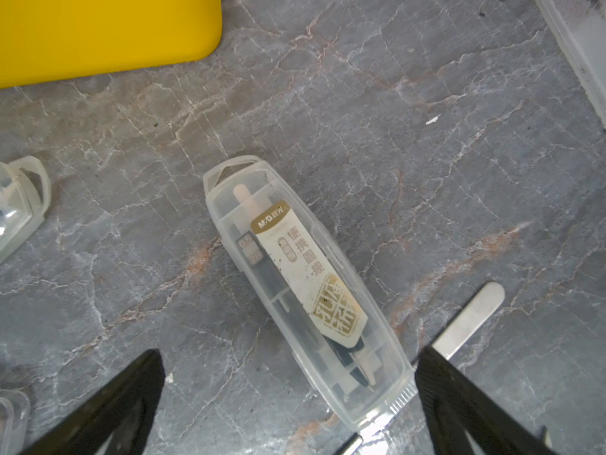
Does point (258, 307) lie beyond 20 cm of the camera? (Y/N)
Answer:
N
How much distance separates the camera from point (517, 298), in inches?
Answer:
about 5.5 in
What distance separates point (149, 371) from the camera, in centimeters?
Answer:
about 8.8 cm
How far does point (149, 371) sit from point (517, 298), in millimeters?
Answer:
about 173 mm
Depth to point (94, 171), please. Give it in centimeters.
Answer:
about 14.7 cm
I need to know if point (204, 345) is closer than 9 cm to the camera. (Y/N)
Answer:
N
